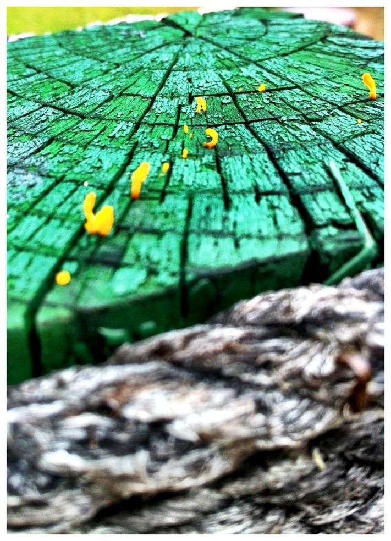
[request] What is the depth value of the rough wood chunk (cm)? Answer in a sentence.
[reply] It's 15.9 centimeters away.
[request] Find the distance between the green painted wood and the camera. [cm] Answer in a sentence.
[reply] The camera is 17.9 centimeters from the green painted wood.
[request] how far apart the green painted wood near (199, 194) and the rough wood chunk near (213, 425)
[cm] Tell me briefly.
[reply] Somewhere around 5.8 centimeters.
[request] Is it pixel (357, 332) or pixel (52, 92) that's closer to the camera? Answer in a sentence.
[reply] The closer one is pixel (357, 332).
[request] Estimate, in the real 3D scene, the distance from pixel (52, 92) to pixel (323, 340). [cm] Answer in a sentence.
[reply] The distance is about 12.0 centimeters.
